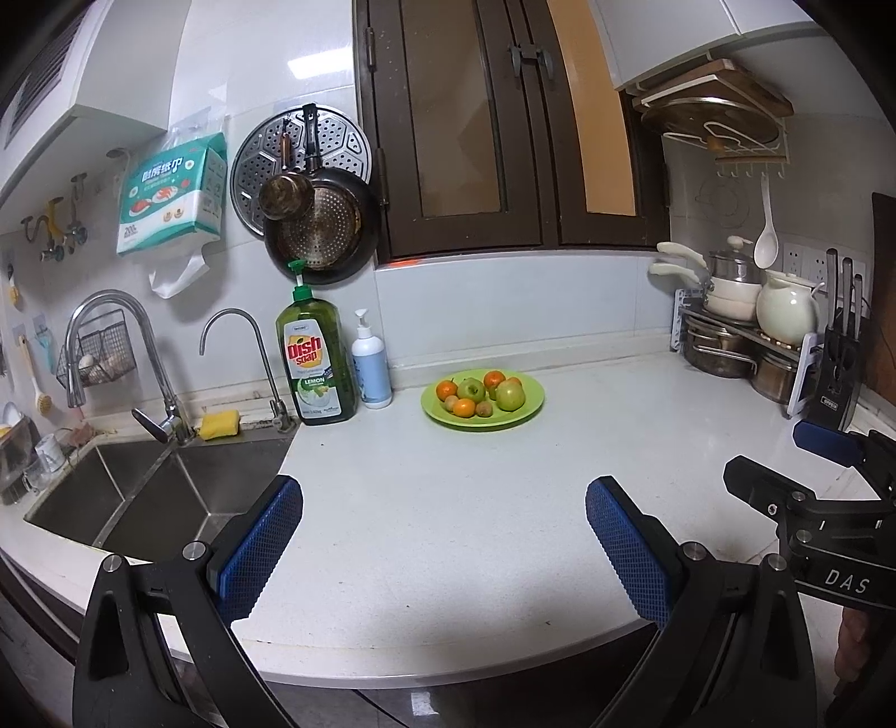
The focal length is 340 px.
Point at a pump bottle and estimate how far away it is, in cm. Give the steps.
Location: (371, 370)
Opposite edges: (353, 361), (386, 356)
Span in the image = sqrt((386 - 353)^2 + (361 - 356)^2) = 33 px
True span: about 6.3 cm
Distance = focal length * true span / span in the image = 340 * 6.3 / 33 = 64.9 cm
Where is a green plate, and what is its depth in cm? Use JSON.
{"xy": [530, 412], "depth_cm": 54.9}
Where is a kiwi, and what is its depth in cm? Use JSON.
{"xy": [483, 409], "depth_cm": 57.0}
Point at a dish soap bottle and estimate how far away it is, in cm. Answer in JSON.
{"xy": [317, 359], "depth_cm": 55.9}
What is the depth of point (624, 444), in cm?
46.1
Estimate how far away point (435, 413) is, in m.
0.576
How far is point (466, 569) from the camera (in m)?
0.308
